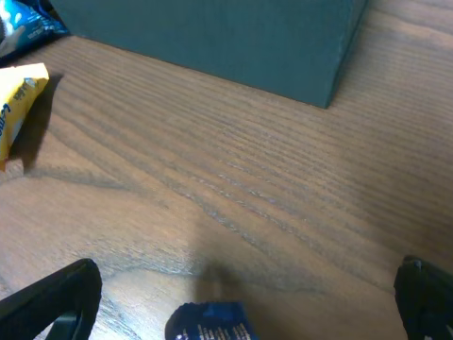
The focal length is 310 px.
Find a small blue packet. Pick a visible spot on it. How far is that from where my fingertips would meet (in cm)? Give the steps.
Where the fingertips would meet: at (244, 281), depth ~ 9.5 cm
Small blue packet: at (211, 320), depth ~ 11.9 cm
Ahead = object depth - fingertip depth = 11.9 - 9.5 = 2.4 cm
Right of the fingertips ~ -1.3 cm
Down from the fingertips ~ 2.4 cm
Total distance = sqrt(ahead**2 + right**2 + down**2) = sqrt(2.4**2 + (-1.3)**2 + 2.4**2) = 3.6 cm
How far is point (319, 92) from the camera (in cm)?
17.7
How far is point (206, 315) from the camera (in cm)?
12.0
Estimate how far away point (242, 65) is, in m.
0.185
